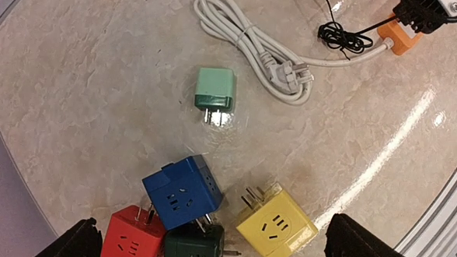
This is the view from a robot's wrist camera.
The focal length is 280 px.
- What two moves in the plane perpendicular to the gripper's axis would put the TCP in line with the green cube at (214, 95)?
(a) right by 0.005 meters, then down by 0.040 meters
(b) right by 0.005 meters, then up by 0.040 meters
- a
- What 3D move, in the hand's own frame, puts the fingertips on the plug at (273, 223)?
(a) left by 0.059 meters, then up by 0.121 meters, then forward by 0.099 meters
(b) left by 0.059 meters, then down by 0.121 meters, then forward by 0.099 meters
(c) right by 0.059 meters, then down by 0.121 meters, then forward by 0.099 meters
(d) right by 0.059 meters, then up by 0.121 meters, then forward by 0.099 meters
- c
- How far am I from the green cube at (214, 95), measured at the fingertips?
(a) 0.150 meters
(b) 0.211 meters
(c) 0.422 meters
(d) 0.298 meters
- b
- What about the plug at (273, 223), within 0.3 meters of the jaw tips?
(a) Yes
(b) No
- a
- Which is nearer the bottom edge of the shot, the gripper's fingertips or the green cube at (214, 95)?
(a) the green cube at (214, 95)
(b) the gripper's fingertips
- b
